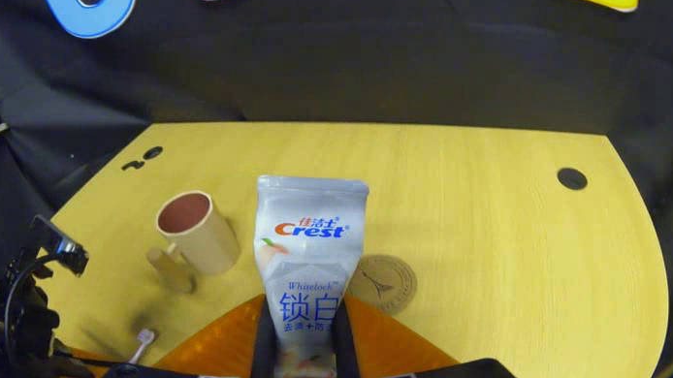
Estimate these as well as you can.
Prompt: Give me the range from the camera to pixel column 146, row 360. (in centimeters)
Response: 26.3 cm

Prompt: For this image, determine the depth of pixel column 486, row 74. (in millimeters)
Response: 421 mm

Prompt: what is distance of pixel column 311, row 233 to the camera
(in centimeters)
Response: 13.1 cm

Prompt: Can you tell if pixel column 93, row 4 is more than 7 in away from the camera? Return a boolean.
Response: true

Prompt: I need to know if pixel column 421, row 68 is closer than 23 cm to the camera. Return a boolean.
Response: false

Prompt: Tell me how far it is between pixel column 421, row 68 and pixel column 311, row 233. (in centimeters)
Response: 41.5 cm

